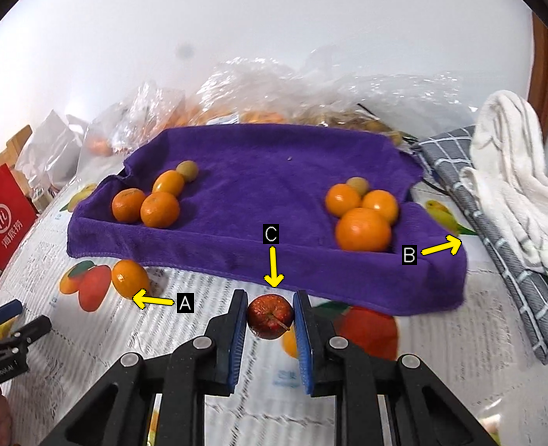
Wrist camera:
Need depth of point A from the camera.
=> 16.0 centimeters
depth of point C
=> 17.1 centimeters
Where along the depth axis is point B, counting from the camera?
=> 14.9 centimeters
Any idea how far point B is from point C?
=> 15.2 centimeters
